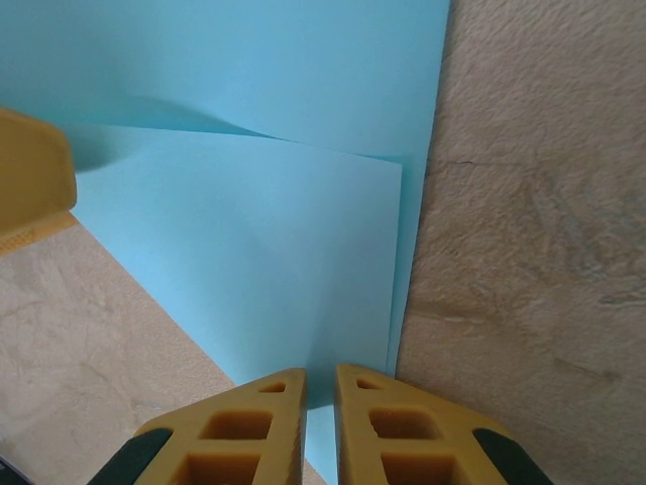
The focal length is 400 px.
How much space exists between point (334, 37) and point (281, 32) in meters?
0.01

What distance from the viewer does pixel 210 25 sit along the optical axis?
7.5 centimetres

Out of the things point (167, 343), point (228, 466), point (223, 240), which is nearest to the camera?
point (228, 466)

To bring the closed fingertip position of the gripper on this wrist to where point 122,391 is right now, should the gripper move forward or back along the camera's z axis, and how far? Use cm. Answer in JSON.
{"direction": "forward", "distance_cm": 6.2}

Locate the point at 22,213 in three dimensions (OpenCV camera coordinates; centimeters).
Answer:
(-5.0, -0.4, 6.6)

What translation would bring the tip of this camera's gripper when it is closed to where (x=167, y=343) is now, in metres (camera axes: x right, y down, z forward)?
(-0.050, -0.001, 0.033)

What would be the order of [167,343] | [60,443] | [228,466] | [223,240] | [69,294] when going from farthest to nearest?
[60,443]
[69,294]
[167,343]
[223,240]
[228,466]

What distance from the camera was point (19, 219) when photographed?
0.07 meters

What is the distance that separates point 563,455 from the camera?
2.83 inches

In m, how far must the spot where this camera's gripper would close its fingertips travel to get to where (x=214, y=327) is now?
0.03

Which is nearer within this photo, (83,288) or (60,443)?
(83,288)

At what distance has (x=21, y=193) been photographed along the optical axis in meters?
0.07

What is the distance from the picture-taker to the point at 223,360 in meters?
0.11

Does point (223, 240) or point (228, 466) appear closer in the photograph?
point (228, 466)

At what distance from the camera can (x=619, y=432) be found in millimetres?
65

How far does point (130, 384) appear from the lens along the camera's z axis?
150mm

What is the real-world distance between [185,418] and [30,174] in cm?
4.9

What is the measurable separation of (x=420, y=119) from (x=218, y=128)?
0.04 meters

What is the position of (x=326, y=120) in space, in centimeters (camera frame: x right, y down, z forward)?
(0.1, -2.1, 7.0)

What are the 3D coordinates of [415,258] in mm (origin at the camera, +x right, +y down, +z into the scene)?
(17, 3, 73)

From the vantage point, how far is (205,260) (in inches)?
3.83

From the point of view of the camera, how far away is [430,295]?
0.07 m

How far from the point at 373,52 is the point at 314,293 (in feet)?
0.15

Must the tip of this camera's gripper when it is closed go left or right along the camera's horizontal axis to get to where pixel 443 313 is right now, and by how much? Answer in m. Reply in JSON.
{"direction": "right", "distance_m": 0.022}

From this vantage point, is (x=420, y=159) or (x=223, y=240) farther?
(x=223, y=240)

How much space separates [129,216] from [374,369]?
0.243 feet
